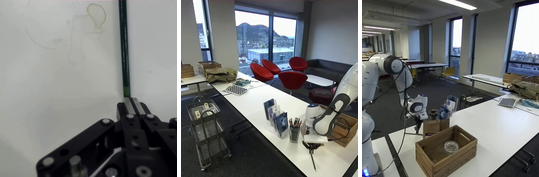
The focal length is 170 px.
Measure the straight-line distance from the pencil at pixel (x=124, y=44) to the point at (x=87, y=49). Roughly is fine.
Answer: about 4 cm
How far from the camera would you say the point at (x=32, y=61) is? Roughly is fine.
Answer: about 18 cm
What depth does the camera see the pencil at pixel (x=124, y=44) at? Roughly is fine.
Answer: about 16 cm
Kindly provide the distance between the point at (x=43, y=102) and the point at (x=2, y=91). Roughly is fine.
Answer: about 5 cm
